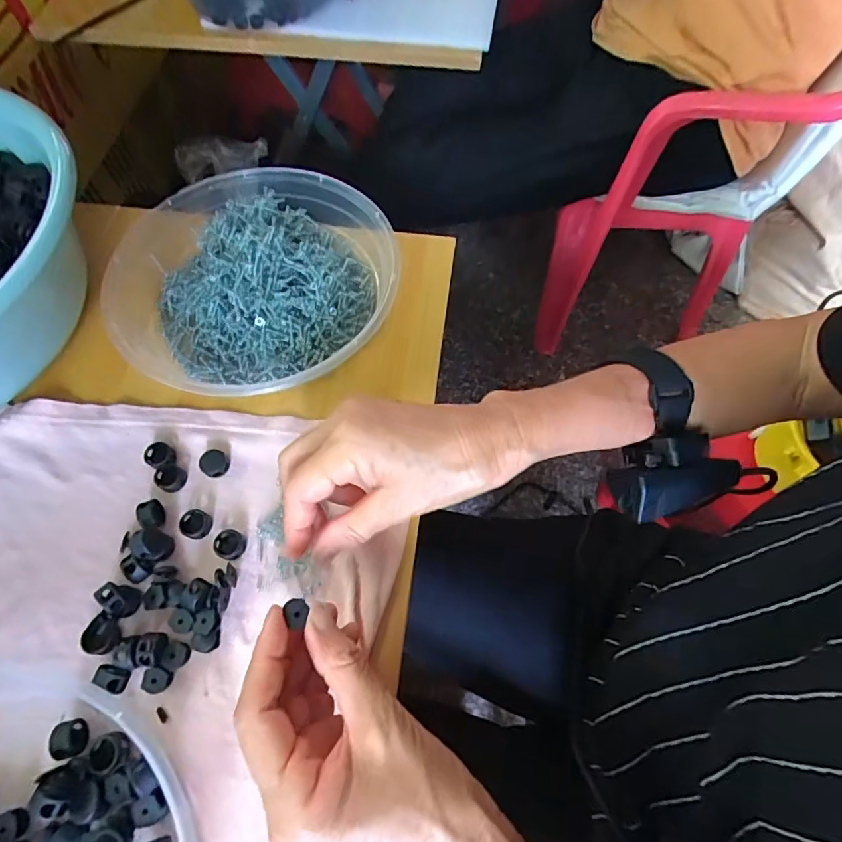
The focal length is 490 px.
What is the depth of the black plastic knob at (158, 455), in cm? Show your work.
Edge pixels: (143, 455), (176, 455)
Physical span: about 2.2 cm
Span in the image = 176 - 143 = 33 px
Depth = focal length * physical span / span in the image = 490 * 2.2 / 33 = 32.7 cm
